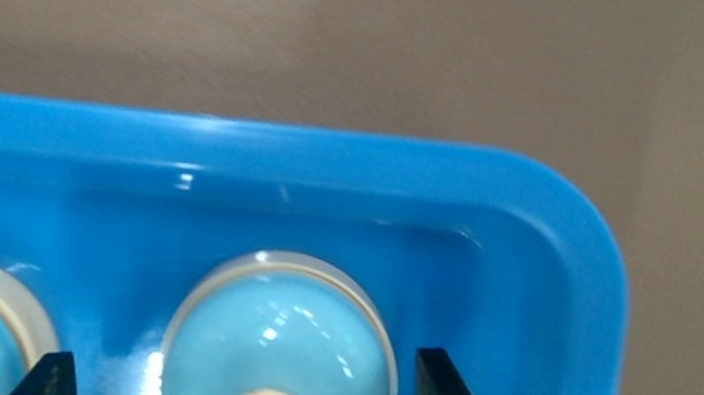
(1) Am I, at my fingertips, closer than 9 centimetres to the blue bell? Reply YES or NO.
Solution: YES
